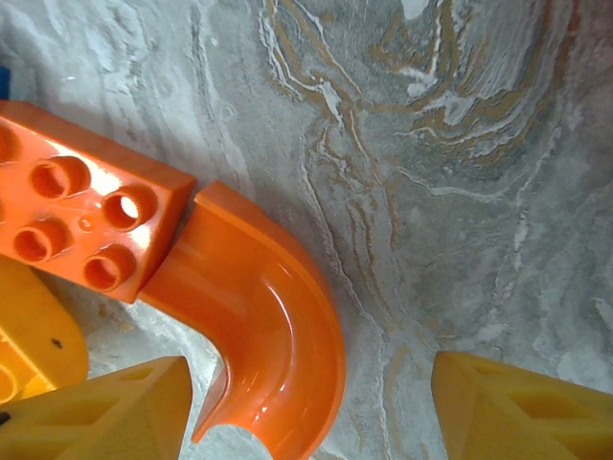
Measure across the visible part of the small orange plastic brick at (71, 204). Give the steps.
Real span ≈ 3.5 cm
Opposite edges: (46, 270), (99, 136)
Apparent span = √((99 − 46)² + (270 − 136)²) = 144 px
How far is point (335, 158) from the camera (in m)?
0.100
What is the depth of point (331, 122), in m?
0.098
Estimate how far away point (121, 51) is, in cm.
9.2
